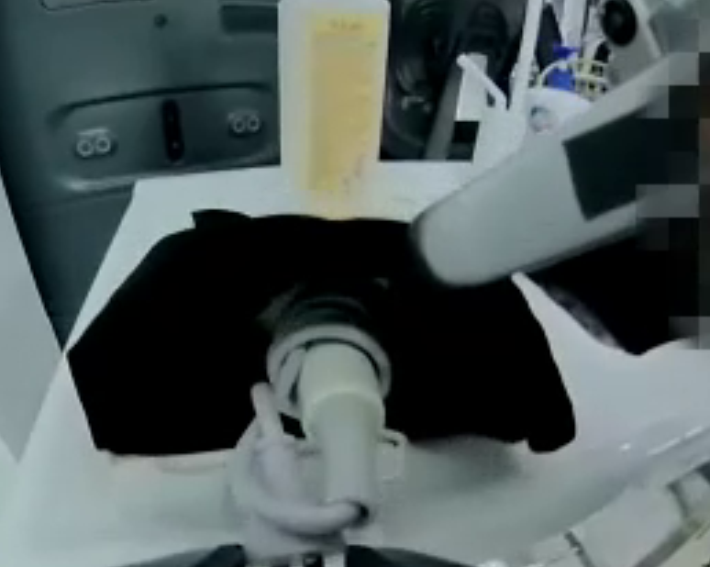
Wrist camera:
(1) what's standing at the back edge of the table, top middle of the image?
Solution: pale container with a yellow label
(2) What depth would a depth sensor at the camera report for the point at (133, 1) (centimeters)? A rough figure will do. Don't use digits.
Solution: forty-seven centimetres
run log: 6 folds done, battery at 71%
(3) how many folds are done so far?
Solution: 6 folds
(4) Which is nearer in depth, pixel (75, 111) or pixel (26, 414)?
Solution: pixel (26, 414)
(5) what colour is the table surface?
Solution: white
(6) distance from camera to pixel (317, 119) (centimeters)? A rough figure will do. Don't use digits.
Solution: forty centimetres
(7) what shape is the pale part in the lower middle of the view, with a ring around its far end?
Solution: It's roughly cylindrical, like a short tube.
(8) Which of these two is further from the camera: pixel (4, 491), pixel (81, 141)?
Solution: pixel (81, 141)
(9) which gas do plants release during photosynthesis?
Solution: oxygen
